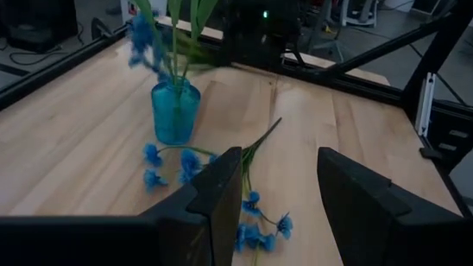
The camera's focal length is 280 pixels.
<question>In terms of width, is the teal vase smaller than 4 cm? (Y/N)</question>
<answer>N</answer>
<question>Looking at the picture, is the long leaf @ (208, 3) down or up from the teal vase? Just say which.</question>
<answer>up</answer>
